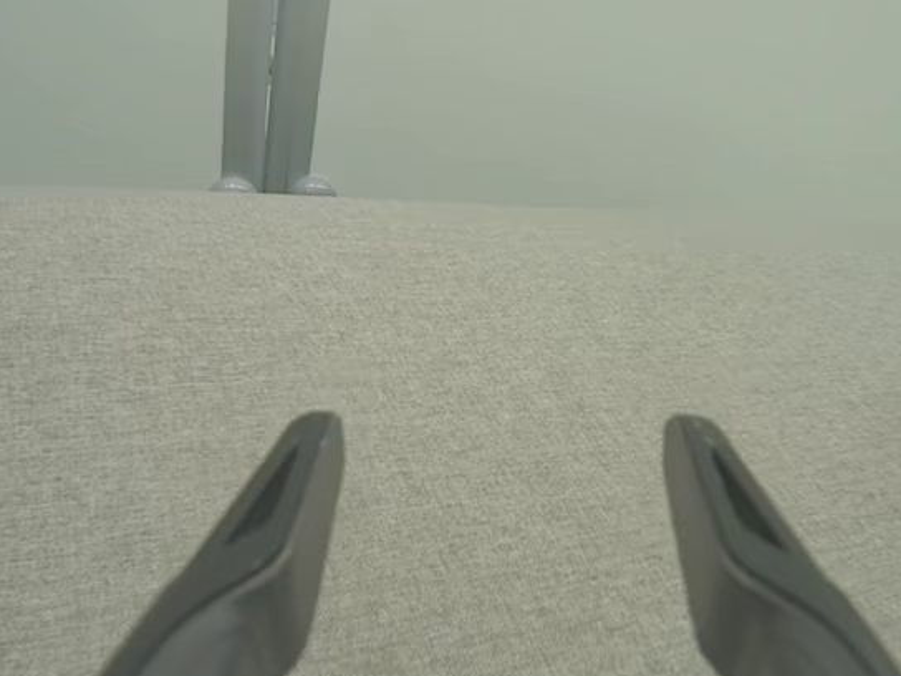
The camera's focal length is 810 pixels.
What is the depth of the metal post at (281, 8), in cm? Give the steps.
Physical size ~ 7.3 cm
Endpoints: (227, 6), (327, 11)
Size in the image = sqrt((327 - 227)**2 + (11 - 6)**2) = 100 px
Depth = focal length * physical size / size in the image = 810 * 7.3 / 100 = 59.1 cm
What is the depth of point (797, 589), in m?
0.078
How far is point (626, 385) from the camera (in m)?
0.282
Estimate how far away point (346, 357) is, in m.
0.259
